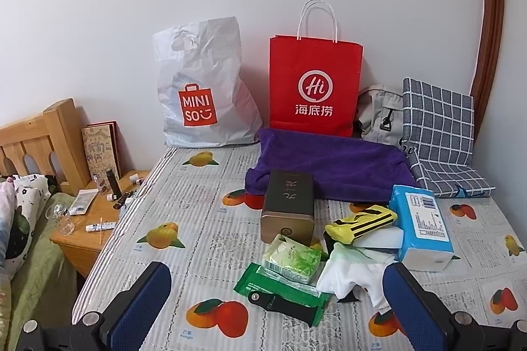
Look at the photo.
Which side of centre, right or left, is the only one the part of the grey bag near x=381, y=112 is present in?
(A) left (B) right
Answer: (B)
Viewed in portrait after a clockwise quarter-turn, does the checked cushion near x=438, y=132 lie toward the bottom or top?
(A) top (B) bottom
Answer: (B)
